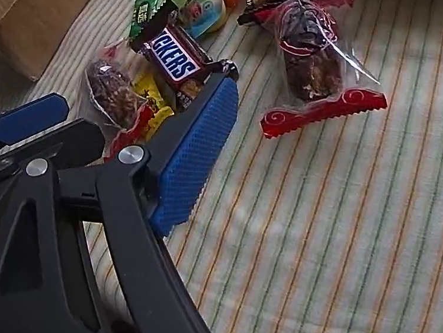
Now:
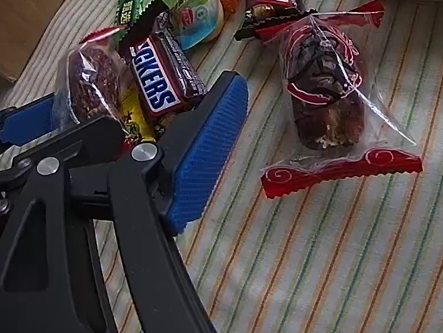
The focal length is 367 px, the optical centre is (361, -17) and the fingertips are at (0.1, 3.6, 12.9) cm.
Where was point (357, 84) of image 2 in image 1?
[333, 40]
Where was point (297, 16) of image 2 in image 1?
out of view
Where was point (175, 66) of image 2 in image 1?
[189, 46]
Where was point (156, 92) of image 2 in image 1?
[177, 65]
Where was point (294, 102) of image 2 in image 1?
[285, 59]
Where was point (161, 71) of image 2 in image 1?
[181, 49]
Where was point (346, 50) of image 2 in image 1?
[325, 18]
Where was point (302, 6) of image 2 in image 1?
out of view
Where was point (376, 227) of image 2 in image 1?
[355, 162]
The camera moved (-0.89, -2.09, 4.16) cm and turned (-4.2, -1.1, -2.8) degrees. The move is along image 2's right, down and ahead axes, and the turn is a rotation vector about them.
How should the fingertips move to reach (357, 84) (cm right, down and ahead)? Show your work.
In image 1: (333, 40)
Lens distortion: small
Corrected for the turn = (333, 40) rotated by (4.2, 1.1, 2.8) degrees = (338, 11)
Disparity in y = 11 − 84 = -73 px
Pixels from centre = 11 − (-17) = 28 px
Depth = (focal length × move down − pixels from centre × move ahead) ÷ disparity = (367 × (-2.09) − 28 × 4.16) ÷ (-73) = (-767.03 − 116.48) ÷ (-73) = -883.51 ÷ (-73) = 12.1 cm
Right of the camera = (x − centre x) × depth ÷ focal length = (357 − 361) × 12.1 ÷ 367 = -0.1 cm
Down from the camera = (y − centre y) × depth ÷ focal length = (84 − (-17)) × 12.1 ÷ 367 = 3.3 cm
Offset = (right, down, depth) − fingertips = (-0.1, 3.3, 12.1) − (0.1, 3.6, 12.9) = (-0.2, -0.3, -0.8) cm
Between the fingers? yes
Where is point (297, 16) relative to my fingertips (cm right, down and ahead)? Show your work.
In image 1: out of view, so can't triangulate
Depth ≈ 15.8 cm
Right of the camera = (x − centre x) × depth ÷ focal length = (297 − 361) × 15.8 ÷ 367 = -2.8 cm
Down from the camera = (y − centre y) × depth ÷ focal length = (16 − (-17)) × 15.8 ÷ 367 = 1.4 cm
Offset = (right, down, depth) − fingertips = (-2.8, 1.4, 15.8) − (0.1, 3.6, 12.9) = (-2.9, -2.2, 2.9) cm
Between the fingers? no
